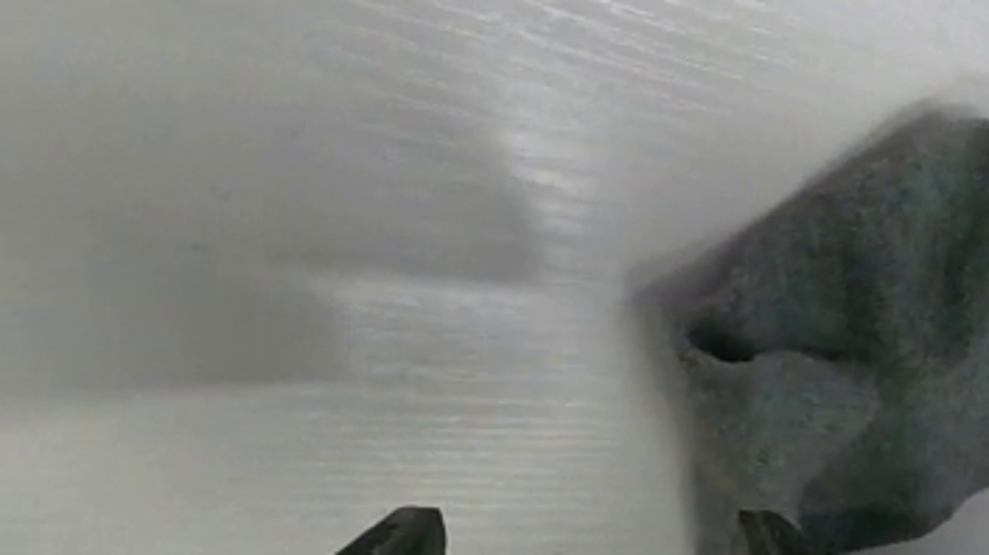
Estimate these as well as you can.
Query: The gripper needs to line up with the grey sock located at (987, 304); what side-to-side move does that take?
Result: right: 2.8 in
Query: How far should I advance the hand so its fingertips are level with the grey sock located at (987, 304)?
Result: 2.2 in
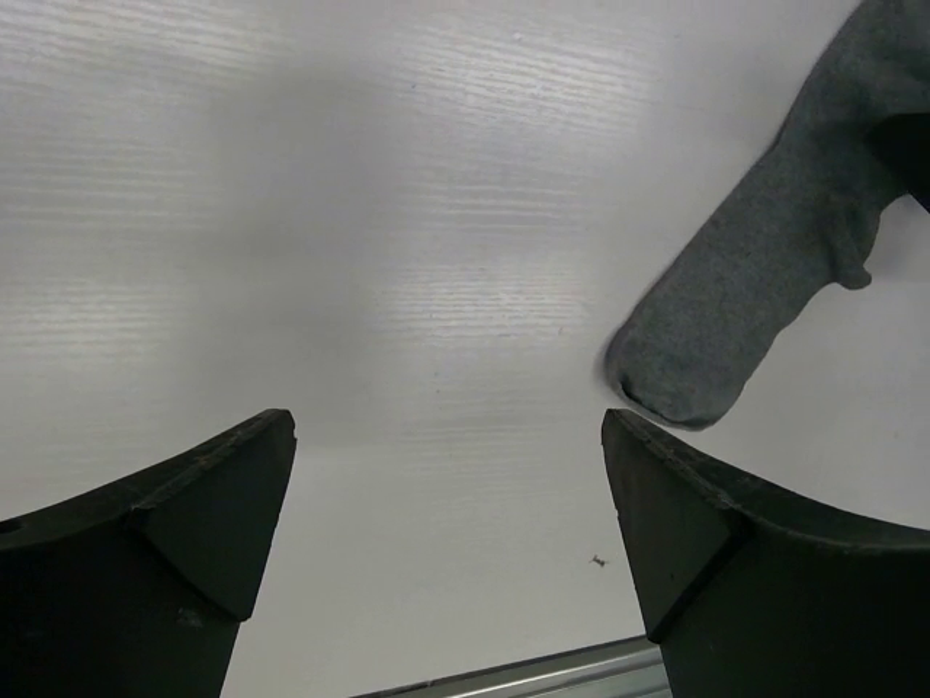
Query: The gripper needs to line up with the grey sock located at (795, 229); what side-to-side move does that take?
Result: right: 6.5 in
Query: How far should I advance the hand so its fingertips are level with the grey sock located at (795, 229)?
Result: 5.4 in
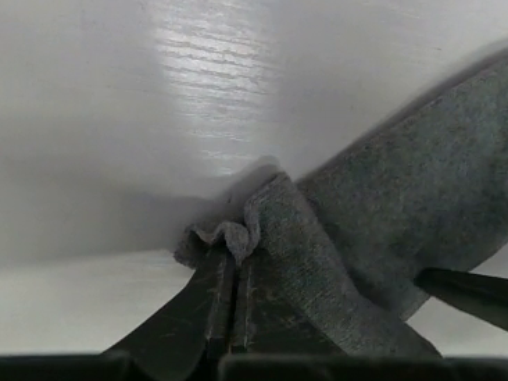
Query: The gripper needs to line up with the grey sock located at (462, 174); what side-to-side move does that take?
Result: right: 2.7 in
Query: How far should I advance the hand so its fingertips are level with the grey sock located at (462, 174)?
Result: 1.2 in
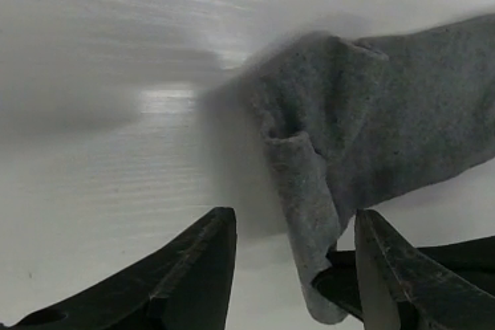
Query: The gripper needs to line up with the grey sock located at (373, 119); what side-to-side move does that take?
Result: right: 1.2 in
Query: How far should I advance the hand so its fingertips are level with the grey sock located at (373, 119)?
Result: 2.8 in
